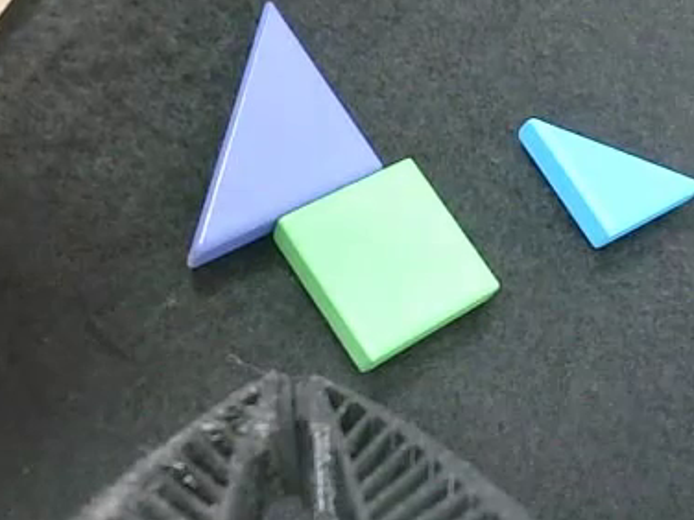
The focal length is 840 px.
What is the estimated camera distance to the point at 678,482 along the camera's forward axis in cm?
17.9

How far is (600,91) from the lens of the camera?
218mm

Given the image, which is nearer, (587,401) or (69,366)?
(69,366)

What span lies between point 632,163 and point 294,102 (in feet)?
0.272

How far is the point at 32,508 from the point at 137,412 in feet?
0.078

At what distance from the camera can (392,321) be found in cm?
16.8

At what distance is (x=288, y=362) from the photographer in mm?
168

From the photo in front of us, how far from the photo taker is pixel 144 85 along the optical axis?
0.606ft

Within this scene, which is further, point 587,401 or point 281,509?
point 587,401

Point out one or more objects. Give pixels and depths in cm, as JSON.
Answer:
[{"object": "light blue triangle", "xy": [610, 183], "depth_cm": 19.8}, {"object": "purple triangle", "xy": [275, 135], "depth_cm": 18.1}, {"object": "green square", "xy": [388, 260], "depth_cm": 17.3}]

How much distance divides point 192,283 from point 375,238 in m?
0.038

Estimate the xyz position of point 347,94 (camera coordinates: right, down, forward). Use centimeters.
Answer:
(0.0, -3.9, 19.8)

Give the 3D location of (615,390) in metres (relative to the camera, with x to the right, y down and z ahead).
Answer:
(0.060, 0.029, 0.185)

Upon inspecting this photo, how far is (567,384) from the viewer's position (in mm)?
182

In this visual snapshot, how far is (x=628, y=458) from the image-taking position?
0.586ft

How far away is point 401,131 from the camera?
197 millimetres

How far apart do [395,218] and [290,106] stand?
34 millimetres

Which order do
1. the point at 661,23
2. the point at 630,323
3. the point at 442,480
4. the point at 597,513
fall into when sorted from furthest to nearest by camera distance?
the point at 661,23
the point at 630,323
the point at 597,513
the point at 442,480
